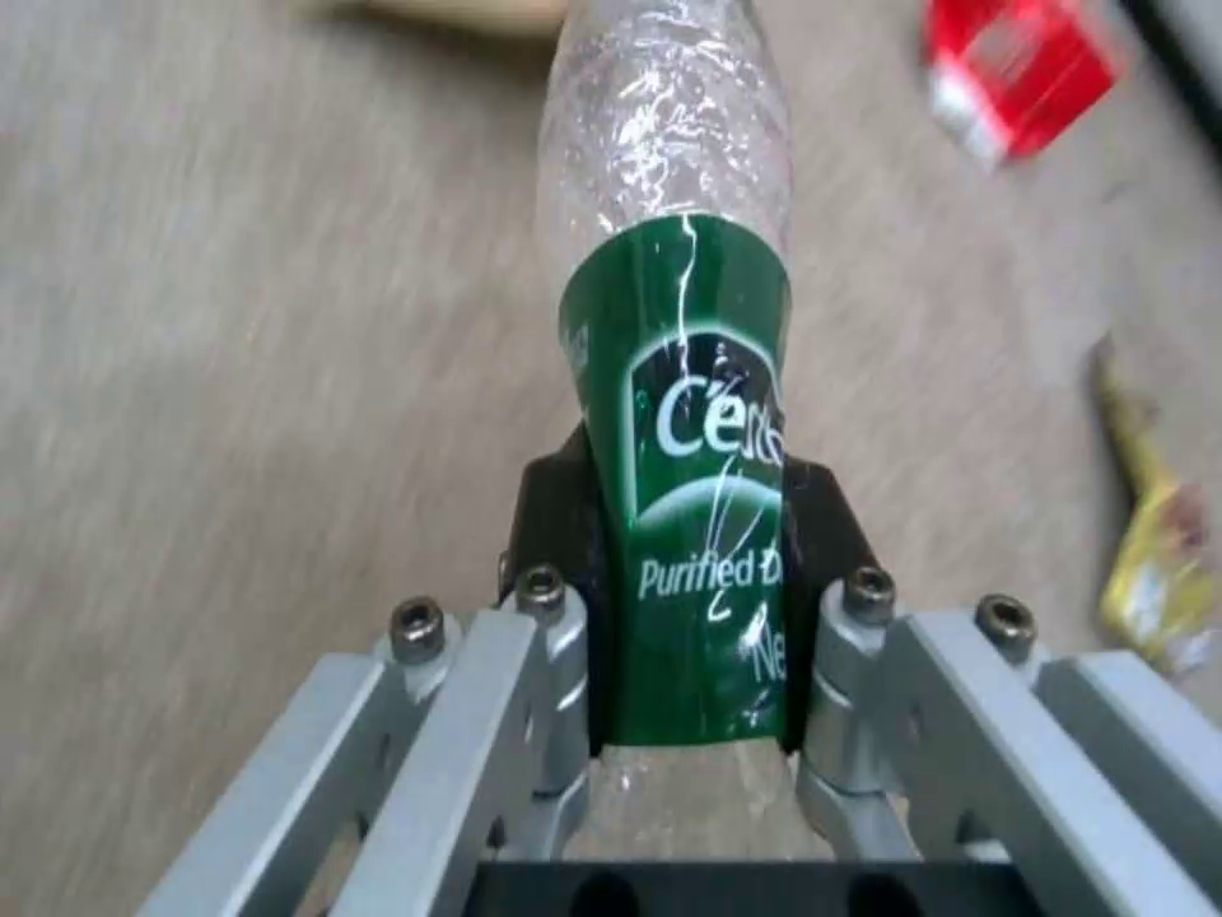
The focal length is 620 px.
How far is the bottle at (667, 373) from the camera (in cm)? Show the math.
Real size ≈ 3.6 cm
Edges: (573, 373), (778, 373)
Size in pixels = 778 − 573 = 205 px
Depth = focal length × real size / size in pixels = 620 × 3.6 / 205 = 10.9 cm
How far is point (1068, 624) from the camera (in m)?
0.33
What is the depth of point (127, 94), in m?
0.20
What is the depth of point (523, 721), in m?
0.07
